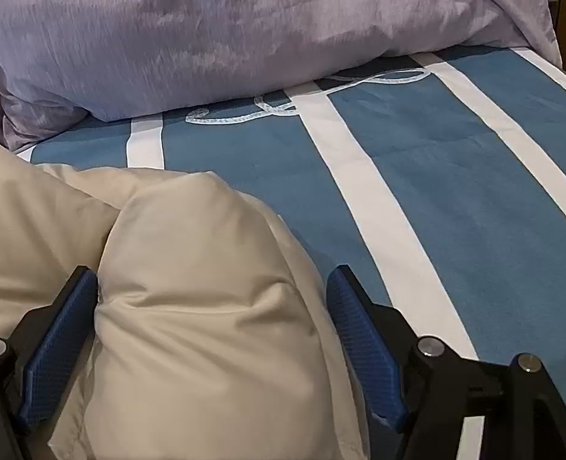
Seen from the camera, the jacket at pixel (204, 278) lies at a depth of 9 cm.
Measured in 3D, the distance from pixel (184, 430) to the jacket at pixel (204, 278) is 4 cm.
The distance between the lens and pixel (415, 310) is 17 cm.
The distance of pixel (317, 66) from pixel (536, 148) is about 18 cm.
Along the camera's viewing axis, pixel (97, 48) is 22 cm out.
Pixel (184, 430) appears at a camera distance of 7 cm.
